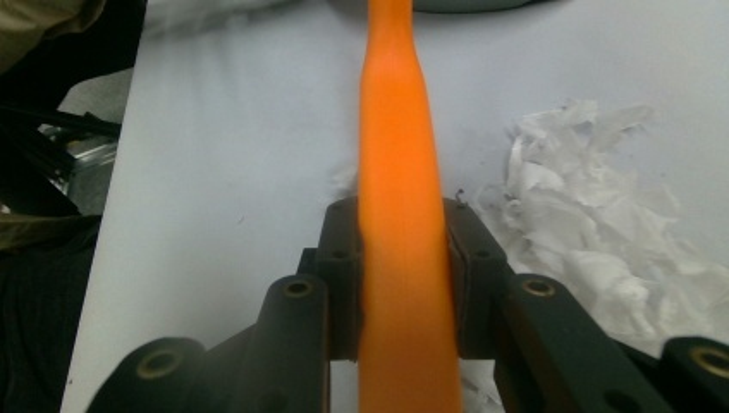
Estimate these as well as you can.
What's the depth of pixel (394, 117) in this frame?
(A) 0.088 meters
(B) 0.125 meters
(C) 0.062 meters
(A)
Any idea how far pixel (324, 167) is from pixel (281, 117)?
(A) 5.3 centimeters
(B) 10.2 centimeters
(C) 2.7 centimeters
(A)
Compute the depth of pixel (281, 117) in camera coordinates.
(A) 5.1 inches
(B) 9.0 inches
(B)
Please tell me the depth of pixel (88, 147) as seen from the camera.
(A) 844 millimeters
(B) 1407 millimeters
(B)
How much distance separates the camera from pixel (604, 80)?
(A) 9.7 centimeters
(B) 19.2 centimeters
(B)
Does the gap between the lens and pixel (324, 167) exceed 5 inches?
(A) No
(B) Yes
(B)
